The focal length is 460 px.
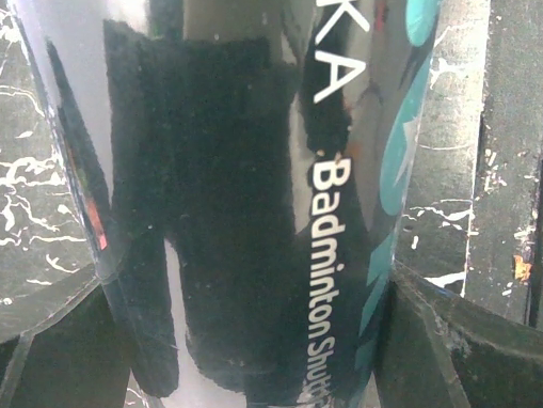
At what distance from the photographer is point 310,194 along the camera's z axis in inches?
2.61

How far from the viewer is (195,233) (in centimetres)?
6.8

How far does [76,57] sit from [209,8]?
0.02 m

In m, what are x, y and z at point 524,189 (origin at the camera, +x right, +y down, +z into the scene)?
(0.134, -0.008, 0.247)

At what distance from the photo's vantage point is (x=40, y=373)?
0.256 ft

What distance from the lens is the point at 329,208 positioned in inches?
2.73

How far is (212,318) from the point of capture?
3.11 inches

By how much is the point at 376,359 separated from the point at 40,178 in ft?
0.91

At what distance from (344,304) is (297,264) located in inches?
0.68

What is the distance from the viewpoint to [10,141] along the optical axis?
12.67 inches

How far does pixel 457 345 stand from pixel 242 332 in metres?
0.04

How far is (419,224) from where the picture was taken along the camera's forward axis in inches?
10.06

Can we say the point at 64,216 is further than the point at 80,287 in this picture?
Yes

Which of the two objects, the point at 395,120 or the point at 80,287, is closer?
the point at 395,120

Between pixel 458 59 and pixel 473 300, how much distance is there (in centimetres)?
13.0

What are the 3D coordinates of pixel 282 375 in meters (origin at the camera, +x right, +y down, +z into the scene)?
(0.002, 0.033, 0.091)

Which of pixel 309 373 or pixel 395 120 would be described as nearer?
pixel 395 120

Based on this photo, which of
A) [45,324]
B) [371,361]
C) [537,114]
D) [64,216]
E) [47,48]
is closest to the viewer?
[47,48]

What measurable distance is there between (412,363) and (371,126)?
0.196 feet

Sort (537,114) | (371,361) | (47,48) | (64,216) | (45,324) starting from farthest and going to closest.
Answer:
(64,216)
(537,114)
(371,361)
(45,324)
(47,48)

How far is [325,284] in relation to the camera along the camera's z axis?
3.13 inches

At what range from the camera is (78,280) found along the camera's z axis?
106 millimetres

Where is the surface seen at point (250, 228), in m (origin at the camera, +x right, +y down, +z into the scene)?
(-0.003, 0.003, 0.067)
